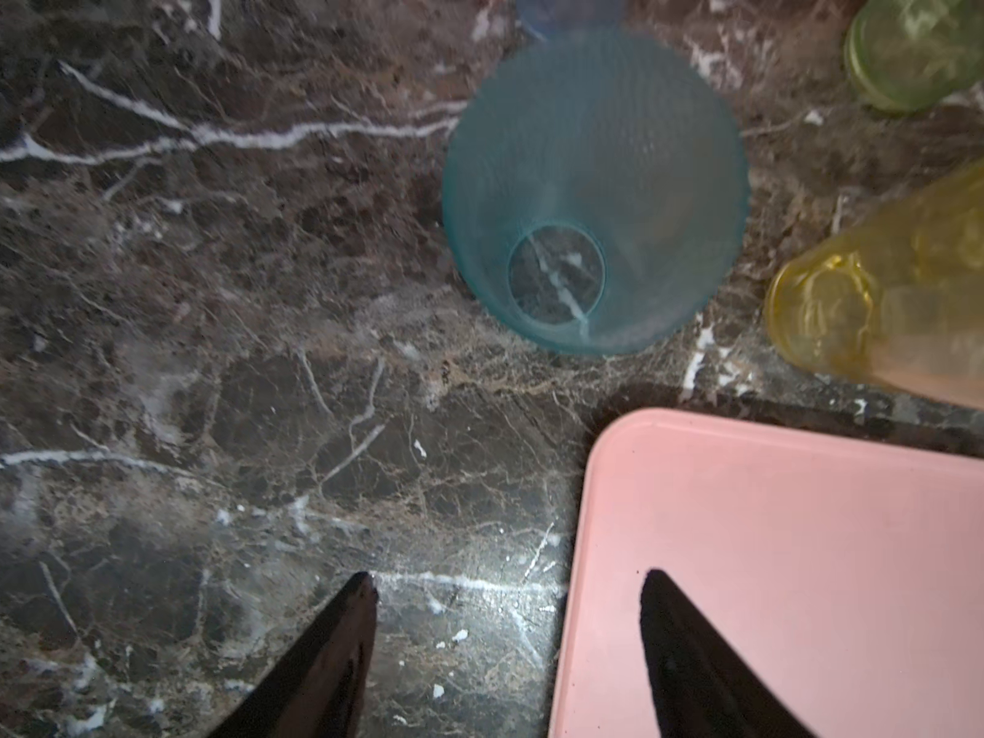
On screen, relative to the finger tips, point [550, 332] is higher.
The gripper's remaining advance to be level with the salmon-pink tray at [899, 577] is 78 millimeters.
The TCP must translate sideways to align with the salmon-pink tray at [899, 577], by 204 millimeters to the right.
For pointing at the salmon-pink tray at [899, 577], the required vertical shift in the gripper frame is down.
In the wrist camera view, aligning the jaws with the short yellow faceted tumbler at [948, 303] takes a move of 128 millimeters to the right and 47 millimeters up.
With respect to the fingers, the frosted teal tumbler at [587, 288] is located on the right.
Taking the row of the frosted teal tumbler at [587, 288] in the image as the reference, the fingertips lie below it.
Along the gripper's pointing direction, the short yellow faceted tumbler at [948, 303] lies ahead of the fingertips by 49 millimeters.
